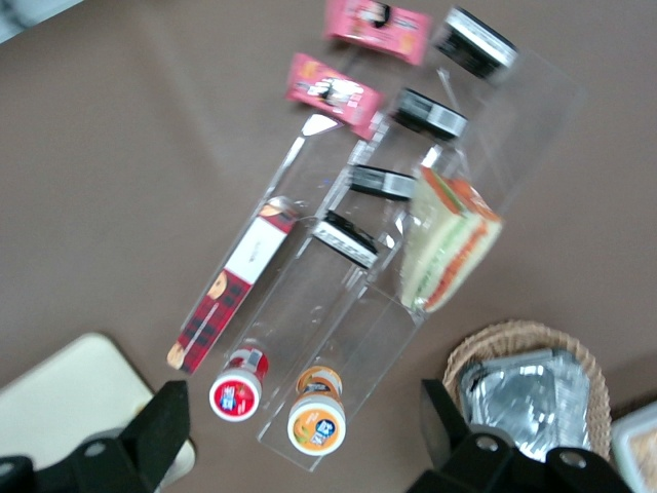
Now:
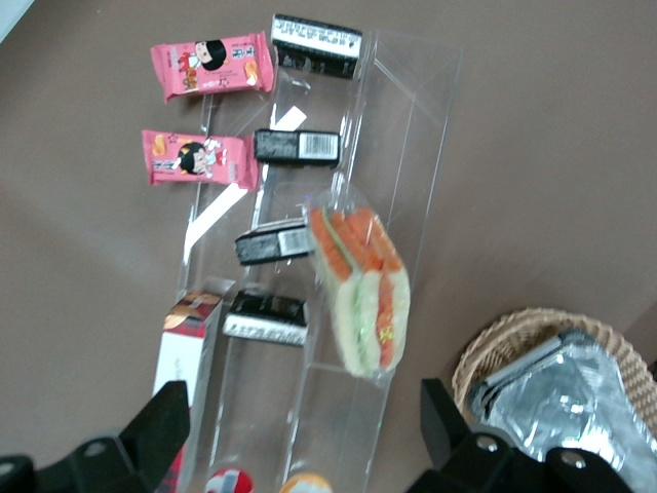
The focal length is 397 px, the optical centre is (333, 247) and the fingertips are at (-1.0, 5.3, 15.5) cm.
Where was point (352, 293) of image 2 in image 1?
[455, 226]
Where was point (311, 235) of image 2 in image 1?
[423, 182]
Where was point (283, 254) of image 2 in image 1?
[387, 191]
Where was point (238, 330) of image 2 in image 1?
[325, 235]
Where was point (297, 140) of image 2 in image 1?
[430, 108]
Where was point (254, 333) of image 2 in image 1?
[335, 242]
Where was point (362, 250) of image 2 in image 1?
[468, 201]
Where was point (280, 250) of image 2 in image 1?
[384, 187]
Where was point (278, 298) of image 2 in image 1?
[356, 227]
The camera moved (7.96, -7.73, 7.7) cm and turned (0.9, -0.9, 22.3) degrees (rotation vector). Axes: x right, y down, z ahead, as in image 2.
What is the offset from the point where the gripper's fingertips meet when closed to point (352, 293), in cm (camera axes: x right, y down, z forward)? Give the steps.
Match in image 1: (455, 226)
Lens distortion: small
Corrected for the turn = (455, 226) rotated by (-0.9, 0.9, -22.3) degrees = (446, 186)
Disparity in y = 186 - 293 = -107 px
Pixels from centre = 186 - 247 = -61 px
Depth = (focal length × move down - pixels from centre × move ahead) / disparity = (397 × (-7.73) - (-61) × 7.7) / (-107) = (-3068.81 - (-469.7)) / (-107) = -2599.11 / (-107) = 24.3 cm
Right of the camera = (x - centre x) × depth / focal length = (352 - 333) × 24.3 / 397 = 1.2 cm
Down from the camera = (y - centre y) × depth / focal length = (293 - 247) × 24.3 / 397 = 2.8 cm
Offset = (right, down, depth) - fingertips = (1.2, 2.8, 24.3) - (-1.0, 5.3, 15.5) = (2.2, -2.5, 8.8) cm
Would the fingertips close on that exact spot? no
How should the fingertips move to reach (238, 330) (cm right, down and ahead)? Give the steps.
Match in image 1: (325, 235)
Lens distortion: small
Corrected for the turn = (325, 235) rotated by (-0.9, 0.9, -22.3) degrees = (328, 244)
Disparity in x = 328 - 238 = 90 px
Pixels from centre = 328 - 333 = -5 px
Depth = (focal length × move right - pixels from centre × move ahead) / disparity = (397 × 7.96 - (-5) × 7.7) / 90 = (3160.12 - (-38.5)) / 90 = 3198.62 / 90 = 35.5 cm
Right of the camera = (x - centre x) × depth / focal length = (238 - 333) × 35.5 / 397 = -8.5 cm
Down from the camera = (y - centre y) × depth / focal length = (330 - 247) × 35.5 / 397 = 7.4 cm
Offset = (right, down, depth) - fingertips = (-8.5, 7.4, 35.5) - (-1.0, 5.3, 15.5) = (-7.5, 2.1, 20.0) cm
Would the fingertips close on that exact spot? no
